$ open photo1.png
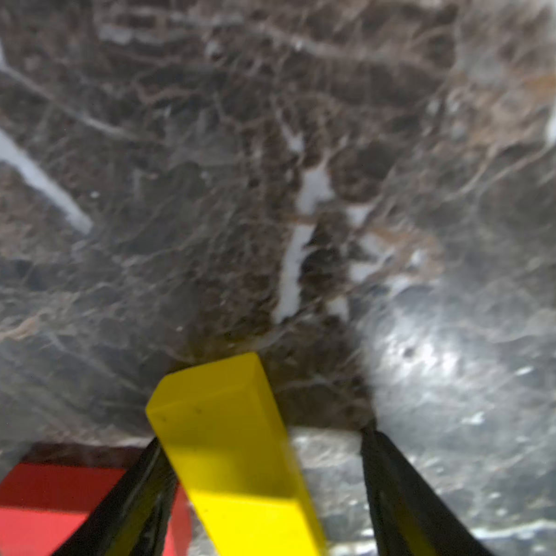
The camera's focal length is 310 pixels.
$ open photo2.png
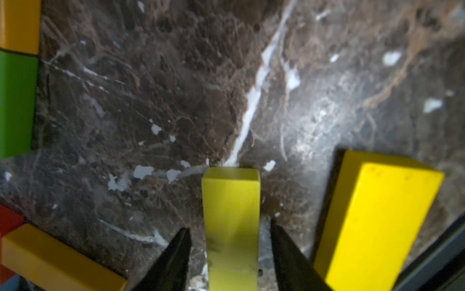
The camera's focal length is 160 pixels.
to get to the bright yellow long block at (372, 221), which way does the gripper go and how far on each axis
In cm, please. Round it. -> right: 6, up: 3, back: 1
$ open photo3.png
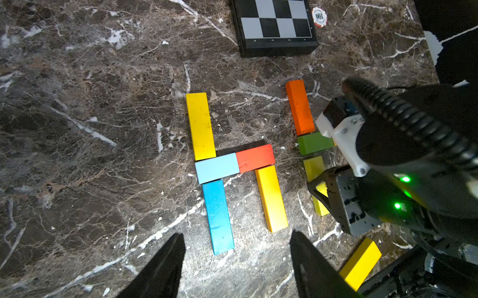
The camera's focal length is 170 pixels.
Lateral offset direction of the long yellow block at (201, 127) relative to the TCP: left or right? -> left
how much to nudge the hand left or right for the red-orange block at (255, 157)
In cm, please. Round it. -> right: 3
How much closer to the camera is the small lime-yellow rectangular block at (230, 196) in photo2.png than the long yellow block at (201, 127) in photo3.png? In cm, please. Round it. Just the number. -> 16
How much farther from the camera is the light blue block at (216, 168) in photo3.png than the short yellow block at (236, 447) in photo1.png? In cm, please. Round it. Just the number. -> 16
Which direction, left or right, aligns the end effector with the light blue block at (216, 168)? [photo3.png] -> left
